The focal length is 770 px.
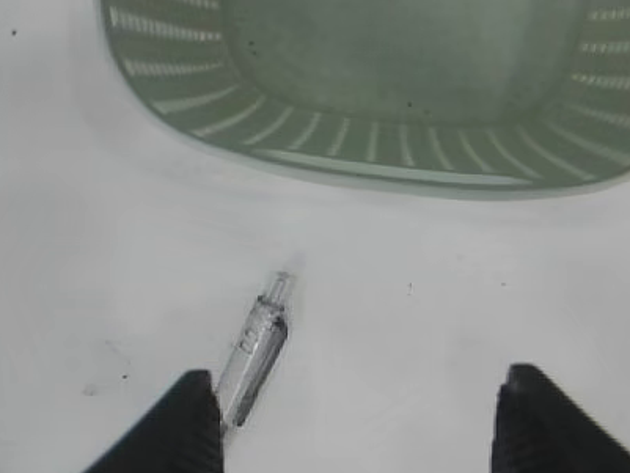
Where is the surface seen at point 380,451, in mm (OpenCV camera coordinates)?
(25, 81, 291)

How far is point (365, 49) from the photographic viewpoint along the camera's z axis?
0.865 ft

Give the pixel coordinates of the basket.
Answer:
[435,146]

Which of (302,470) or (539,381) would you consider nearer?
(539,381)

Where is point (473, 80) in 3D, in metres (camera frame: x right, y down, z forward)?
(0.055, -0.054, 0.262)

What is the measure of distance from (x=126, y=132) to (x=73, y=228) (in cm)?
4.0

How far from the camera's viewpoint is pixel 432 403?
0.287 meters

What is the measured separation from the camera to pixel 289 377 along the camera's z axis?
289mm

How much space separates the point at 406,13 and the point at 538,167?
0.086 m

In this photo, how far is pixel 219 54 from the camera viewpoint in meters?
0.257

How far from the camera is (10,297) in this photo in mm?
292

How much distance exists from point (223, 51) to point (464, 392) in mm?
150

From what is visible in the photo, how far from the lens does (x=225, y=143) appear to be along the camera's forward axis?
18.7 centimetres

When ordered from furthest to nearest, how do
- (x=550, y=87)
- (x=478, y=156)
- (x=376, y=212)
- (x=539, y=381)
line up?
(x=376, y=212) → (x=550, y=87) → (x=478, y=156) → (x=539, y=381)

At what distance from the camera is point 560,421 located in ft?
0.313

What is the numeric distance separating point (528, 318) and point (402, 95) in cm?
9.3

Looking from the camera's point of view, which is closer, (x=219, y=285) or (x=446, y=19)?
(x=446, y=19)

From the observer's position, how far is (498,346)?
0.923 ft
